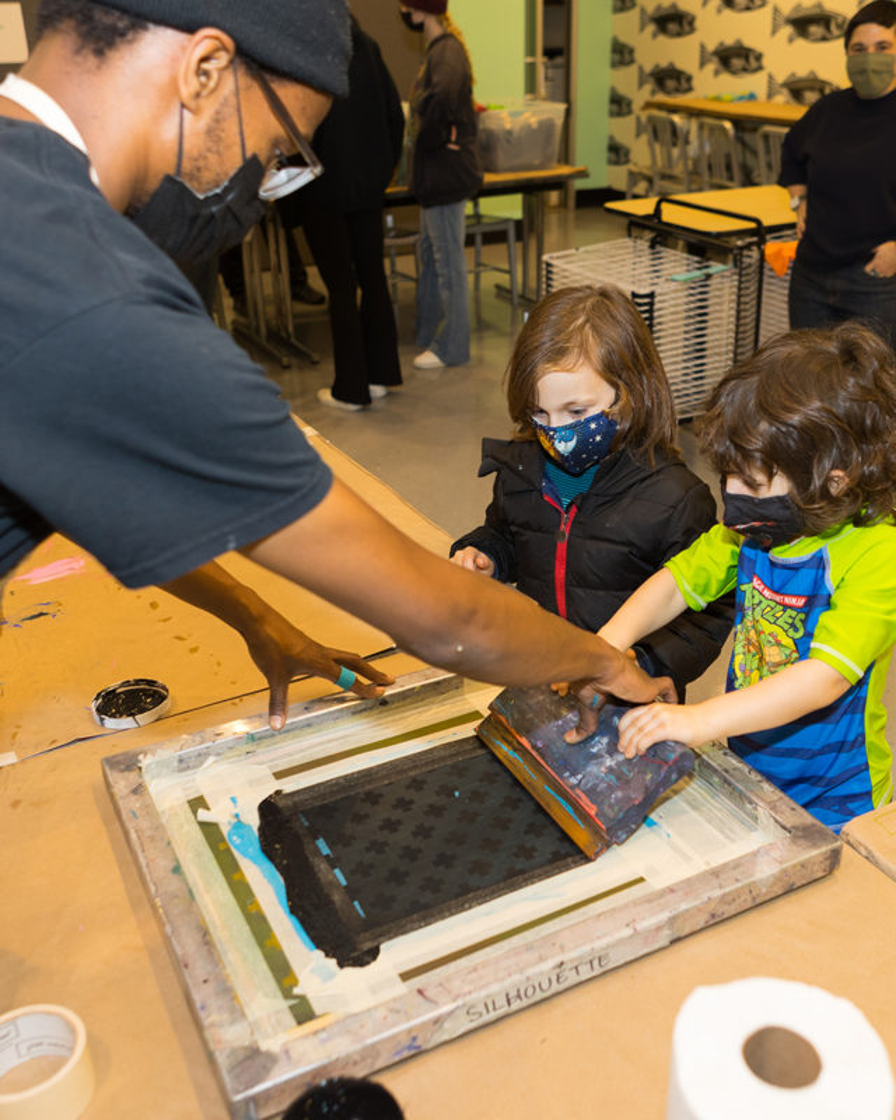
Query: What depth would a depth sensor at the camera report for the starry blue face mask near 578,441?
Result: 2.00 m
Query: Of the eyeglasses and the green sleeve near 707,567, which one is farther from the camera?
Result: The green sleeve
